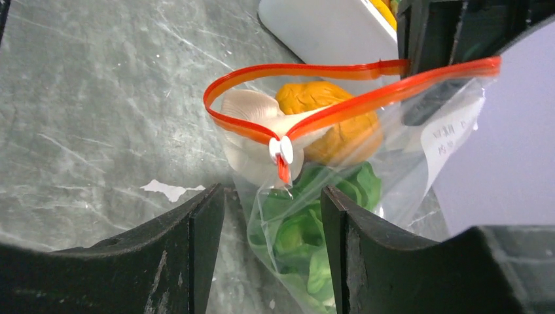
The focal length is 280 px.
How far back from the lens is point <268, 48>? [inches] 17.3
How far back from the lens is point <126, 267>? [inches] 2.3
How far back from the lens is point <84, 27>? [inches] 10.5
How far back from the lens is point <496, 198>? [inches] 21.6
